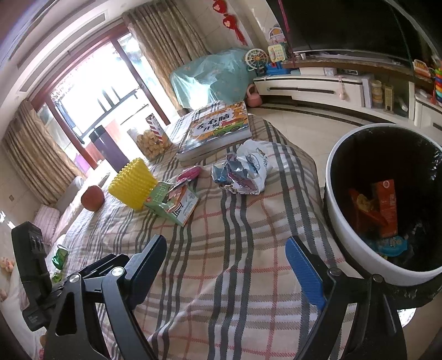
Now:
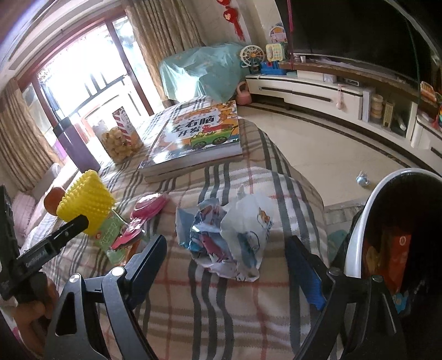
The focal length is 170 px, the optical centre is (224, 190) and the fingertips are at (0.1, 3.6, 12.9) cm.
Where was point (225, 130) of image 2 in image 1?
[238, 122]
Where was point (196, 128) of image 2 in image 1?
[216, 124]
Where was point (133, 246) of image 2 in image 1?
[181, 193]
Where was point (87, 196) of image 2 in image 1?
[137, 175]
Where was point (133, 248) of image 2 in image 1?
[181, 195]
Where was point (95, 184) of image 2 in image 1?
[142, 167]
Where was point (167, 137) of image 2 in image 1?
[195, 133]
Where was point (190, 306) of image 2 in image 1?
[222, 230]
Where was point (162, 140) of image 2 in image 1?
[191, 135]
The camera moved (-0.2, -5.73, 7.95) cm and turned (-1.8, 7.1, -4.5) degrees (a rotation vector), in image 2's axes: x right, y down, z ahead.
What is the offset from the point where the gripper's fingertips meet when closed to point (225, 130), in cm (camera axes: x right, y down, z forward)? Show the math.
Same point in image 1: (238, 122)
Lens distortion: too large to triangulate
Estimated depth ≈ 24.0 cm
Right of the camera ≈ 0.0 cm
Down from the camera ≈ -8.9 cm
Offset = (right, down, depth) − fingertips = (0.0, -8.9, 24.0) − (0.1, 3.6, 12.9) = (-0.1, -12.5, 11.1) cm
Between the fingers? no
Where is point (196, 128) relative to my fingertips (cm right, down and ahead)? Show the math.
Same point in image 1: (216, 124)
Lens distortion: too large to triangulate
Estimated depth ≈ 27.4 cm
Right of the camera ≈ -4.8 cm
Down from the camera ≈ -10.4 cm
Offset = (right, down, depth) − fingertips = (-4.8, -10.4, 27.4) − (0.1, 3.6, 12.9) = (-4.9, -14.0, 14.5) cm
Between the fingers? no
